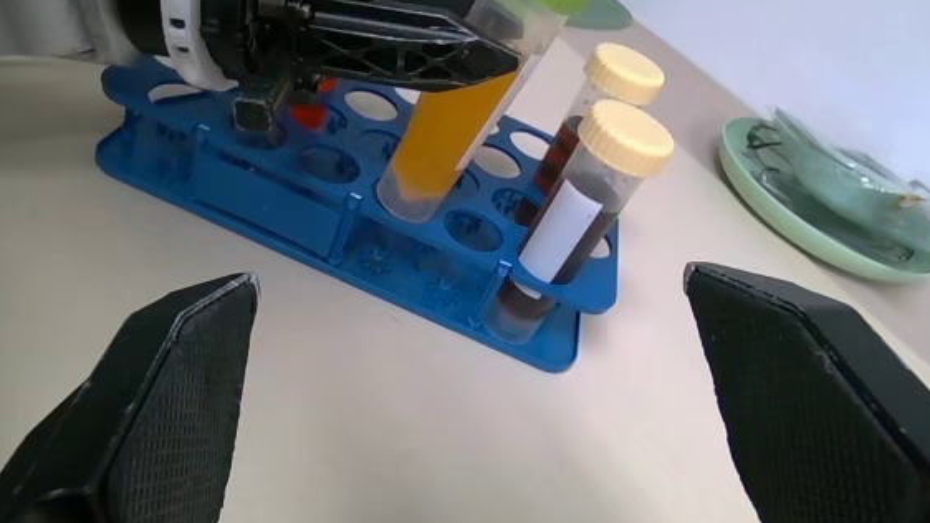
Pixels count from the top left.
Query: To get to the blue rack located at [295, 192], must the cream cap located at [618, 133] move right or left in the picture? Answer in JSON.
Result: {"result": "left"}
Query: Based on the image, is the cream cap located at [618, 133] more than 5 cm across? Answer in JSON.
Result: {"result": false}
